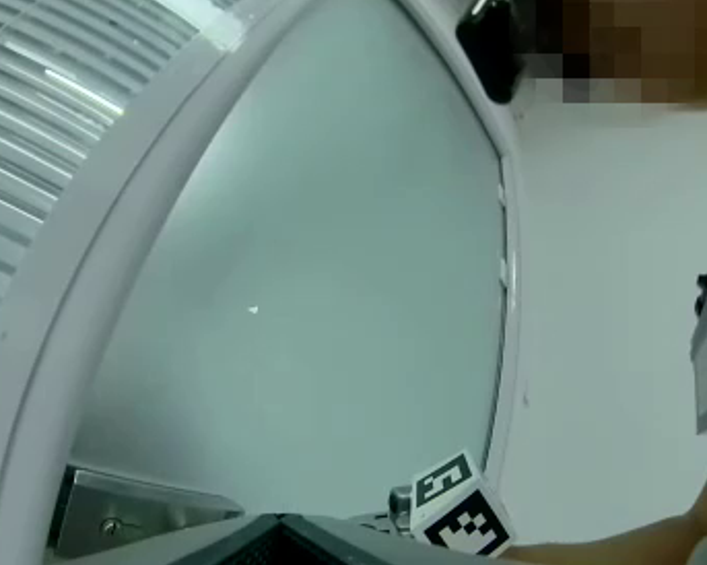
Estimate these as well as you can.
3D distance between the door near (308,318) and the plate near (132,508) ... 10.4 inches
distance from camera to the door near (308,318) ... 14.0 inches
true distance point (310,493) to point (203,419) ... 6.8 inches
depth reading for the plate near (132,508) ... 6.0 inches
front-most of point (308,100), point (203,419) ... point (203,419)
